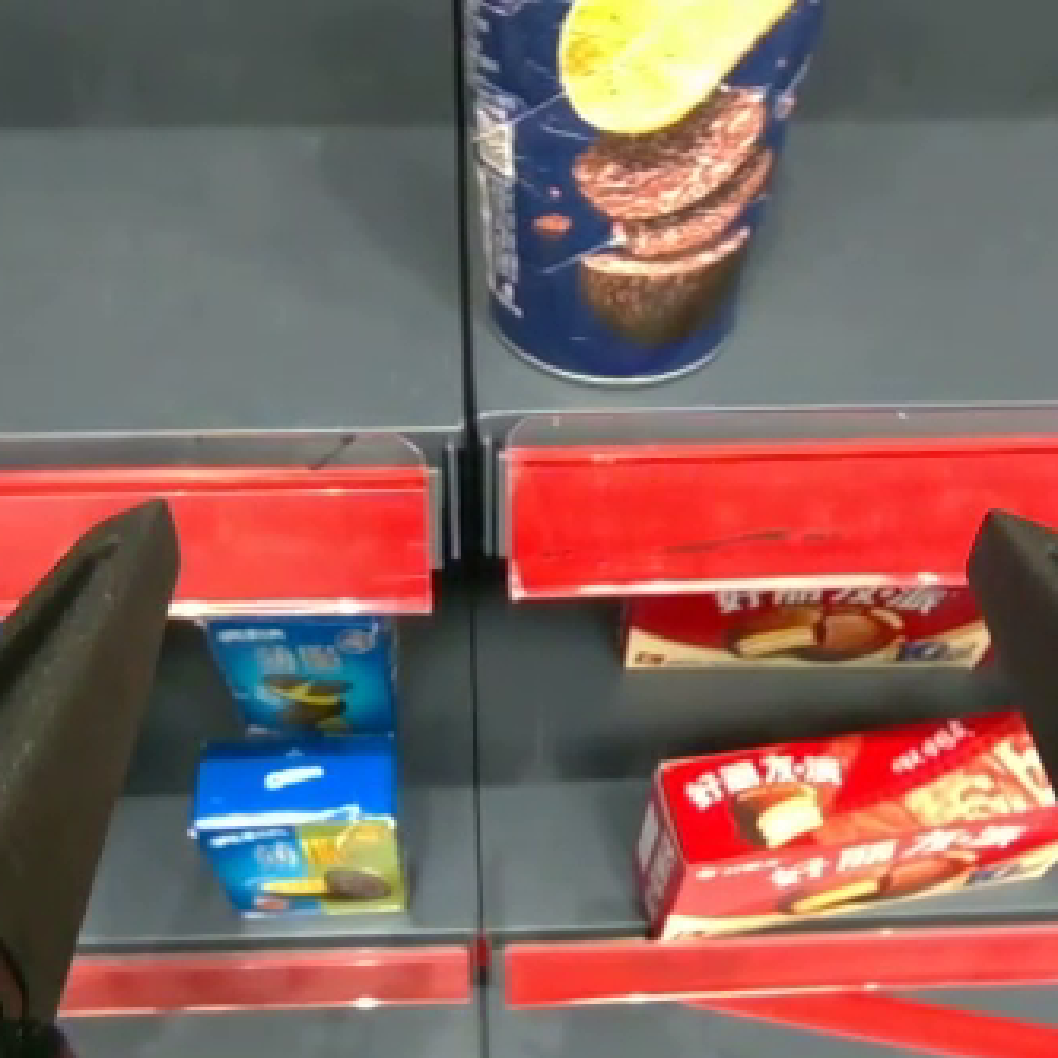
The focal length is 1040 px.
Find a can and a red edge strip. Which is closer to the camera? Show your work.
Can: at (627, 90), depth ~ 20.8 cm
Red edge strip: at (424, 973), depth ~ 54.9 cm
Comparison: 20.8 < 54.9
Closer: can
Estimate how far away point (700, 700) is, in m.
0.625
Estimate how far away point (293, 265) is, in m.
0.287
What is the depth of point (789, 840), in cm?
48.5
